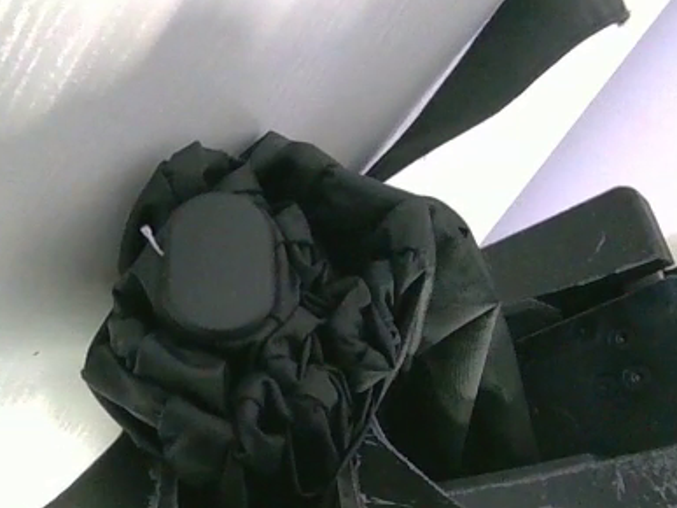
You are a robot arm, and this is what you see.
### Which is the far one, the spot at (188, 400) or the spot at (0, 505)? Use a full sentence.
Of the spot at (188, 400) and the spot at (0, 505), the one farther from the camera is the spot at (0, 505).

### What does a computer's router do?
Directs data between networks

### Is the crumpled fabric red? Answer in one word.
Black

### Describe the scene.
A bunched-up mass of dark fabric with a smooth, rounded dark piece on it sits against a pale surface. A dark strip of material extends toward the top right, and dark, scuffed hard parts are at the lower right.

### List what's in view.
Crumpled fabric, rounded dark piece, dark strip, scuffed hard parts, pale surface

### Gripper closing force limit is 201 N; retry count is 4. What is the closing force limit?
201 N

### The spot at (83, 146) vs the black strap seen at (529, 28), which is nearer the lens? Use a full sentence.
Of the spot at (83, 146) and the black strap seen at (529, 28), the shallower in depth is the spot at (83, 146).

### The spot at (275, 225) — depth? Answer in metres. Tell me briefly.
The depth of the spot at (275, 225) is 0.104 m.

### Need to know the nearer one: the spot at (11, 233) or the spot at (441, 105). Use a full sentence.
Checking the spot at (11, 233) against the spot at (441, 105), the one with less depth is the spot at (11, 233).

